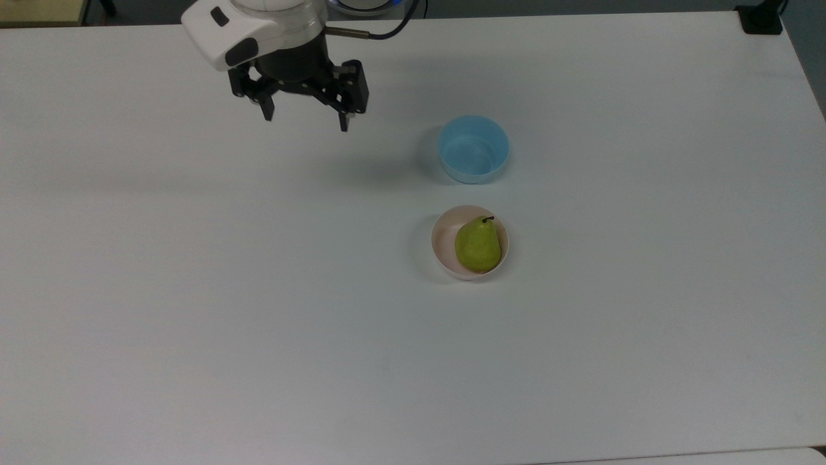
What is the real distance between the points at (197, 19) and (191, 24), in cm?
0.7
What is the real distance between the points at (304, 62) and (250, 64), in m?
0.09
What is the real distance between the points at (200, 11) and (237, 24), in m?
0.04
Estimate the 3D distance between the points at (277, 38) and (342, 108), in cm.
14.6
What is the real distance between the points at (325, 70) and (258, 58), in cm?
6.9
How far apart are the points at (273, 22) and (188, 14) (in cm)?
8.2
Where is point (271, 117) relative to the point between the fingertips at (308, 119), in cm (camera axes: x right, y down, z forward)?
-4.4, -0.1, -0.5
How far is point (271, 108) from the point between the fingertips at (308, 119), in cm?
4.5
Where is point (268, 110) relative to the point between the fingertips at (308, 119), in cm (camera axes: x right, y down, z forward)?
-4.4, -0.8, -1.7
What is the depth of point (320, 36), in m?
0.57
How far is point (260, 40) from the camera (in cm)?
51.1
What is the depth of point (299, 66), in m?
0.57
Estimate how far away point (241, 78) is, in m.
0.63
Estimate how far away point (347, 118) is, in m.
0.68
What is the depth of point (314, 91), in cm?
62.3
